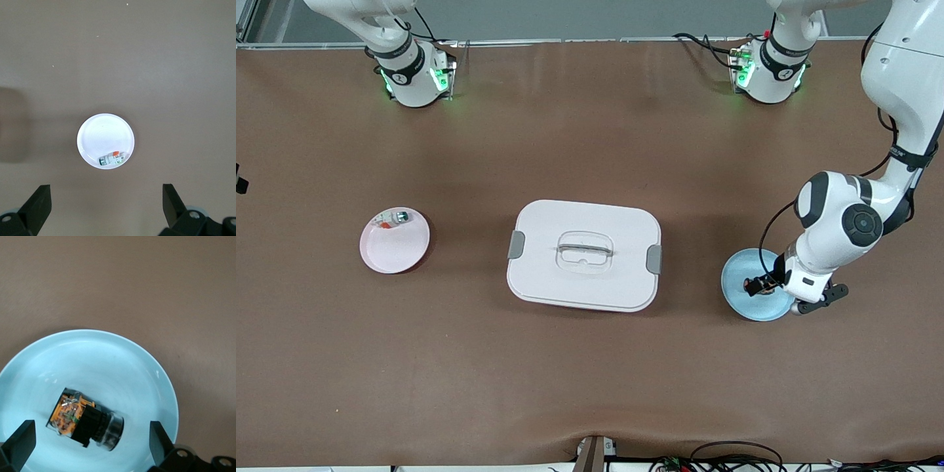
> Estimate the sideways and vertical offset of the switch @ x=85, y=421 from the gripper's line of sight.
Left: 0.007 metres, up: 0.004 metres
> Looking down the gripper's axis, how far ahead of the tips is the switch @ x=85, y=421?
0.011 metres
